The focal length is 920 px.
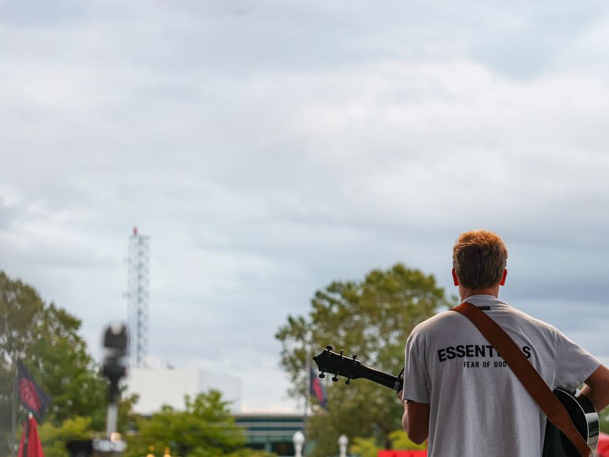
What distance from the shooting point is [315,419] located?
171ft

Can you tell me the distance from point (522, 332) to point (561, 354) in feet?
0.60

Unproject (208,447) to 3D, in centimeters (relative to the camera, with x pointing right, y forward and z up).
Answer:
(-433, 4126, -985)

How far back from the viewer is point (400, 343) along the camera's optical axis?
168 ft

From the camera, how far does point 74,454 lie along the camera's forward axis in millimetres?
4436

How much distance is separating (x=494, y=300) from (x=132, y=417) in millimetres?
49803

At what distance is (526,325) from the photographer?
134 inches

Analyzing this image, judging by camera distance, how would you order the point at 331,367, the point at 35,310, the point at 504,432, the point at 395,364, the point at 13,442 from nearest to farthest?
the point at 504,432, the point at 331,367, the point at 13,442, the point at 35,310, the point at 395,364

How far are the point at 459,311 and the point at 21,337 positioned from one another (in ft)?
73.1

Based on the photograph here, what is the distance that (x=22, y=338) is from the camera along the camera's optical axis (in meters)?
24.2

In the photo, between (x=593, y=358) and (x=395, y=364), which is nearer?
(x=593, y=358)

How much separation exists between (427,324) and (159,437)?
132 feet

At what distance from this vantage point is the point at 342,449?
46921mm

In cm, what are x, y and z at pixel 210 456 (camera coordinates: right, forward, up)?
(-415, 4042, -1003)

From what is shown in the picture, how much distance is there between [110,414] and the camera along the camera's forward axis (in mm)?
4623

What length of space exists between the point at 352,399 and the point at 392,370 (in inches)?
107

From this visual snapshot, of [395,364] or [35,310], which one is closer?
[35,310]

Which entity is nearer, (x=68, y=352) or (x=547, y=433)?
(x=547, y=433)

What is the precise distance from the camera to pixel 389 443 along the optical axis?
5305 centimetres

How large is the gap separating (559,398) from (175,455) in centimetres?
3928

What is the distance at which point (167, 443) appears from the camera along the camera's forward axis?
41.7 meters

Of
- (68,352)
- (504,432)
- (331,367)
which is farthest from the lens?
(68,352)

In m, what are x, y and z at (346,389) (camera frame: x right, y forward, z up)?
(2.35, 51.07, -8.97)
